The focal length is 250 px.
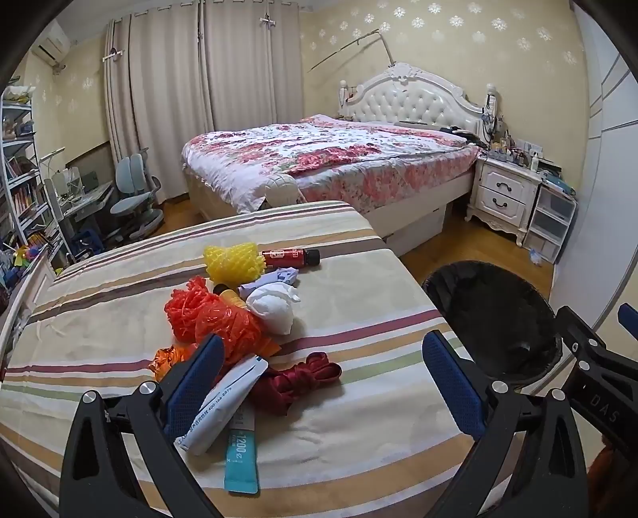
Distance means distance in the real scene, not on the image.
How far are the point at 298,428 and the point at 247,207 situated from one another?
609 millimetres

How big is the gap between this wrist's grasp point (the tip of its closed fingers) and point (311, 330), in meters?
0.093

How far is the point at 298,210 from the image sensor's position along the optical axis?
0.440 metres

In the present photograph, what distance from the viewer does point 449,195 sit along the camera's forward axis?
4.412 feet

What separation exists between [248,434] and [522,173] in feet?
6.151

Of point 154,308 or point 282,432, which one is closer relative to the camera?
point 282,432

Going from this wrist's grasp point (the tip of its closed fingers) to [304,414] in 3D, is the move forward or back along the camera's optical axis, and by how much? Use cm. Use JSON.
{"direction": "forward", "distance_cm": 2.5}

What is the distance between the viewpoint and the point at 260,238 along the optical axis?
14.29 inches

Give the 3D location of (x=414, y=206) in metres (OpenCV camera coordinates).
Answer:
(0.455, -0.308, 1.127)

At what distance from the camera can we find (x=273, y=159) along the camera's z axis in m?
0.774

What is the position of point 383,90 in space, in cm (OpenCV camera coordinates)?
(63.8, -186.1, 200.1)

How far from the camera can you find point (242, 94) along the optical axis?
2212mm

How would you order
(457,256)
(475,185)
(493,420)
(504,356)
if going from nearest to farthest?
(493,420), (504,356), (457,256), (475,185)

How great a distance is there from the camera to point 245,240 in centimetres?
36.0

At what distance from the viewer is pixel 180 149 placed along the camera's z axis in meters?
2.121

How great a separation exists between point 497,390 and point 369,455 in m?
0.114

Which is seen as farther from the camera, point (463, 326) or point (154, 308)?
point (463, 326)

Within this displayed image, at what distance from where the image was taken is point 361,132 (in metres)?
1.465

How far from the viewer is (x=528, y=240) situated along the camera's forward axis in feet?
4.292

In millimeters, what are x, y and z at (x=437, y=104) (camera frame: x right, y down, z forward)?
(1041, -1486, 1665)

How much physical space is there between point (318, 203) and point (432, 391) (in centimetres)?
38.9

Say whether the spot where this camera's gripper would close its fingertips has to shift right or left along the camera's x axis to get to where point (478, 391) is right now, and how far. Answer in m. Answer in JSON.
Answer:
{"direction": "right", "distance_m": 0.052}

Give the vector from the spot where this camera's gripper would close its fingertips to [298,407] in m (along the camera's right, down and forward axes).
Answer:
(-0.017, 0.069, 0.030)

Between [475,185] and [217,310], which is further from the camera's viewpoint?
[475,185]

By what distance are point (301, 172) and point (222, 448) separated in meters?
0.709

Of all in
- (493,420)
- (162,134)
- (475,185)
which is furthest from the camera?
(162,134)
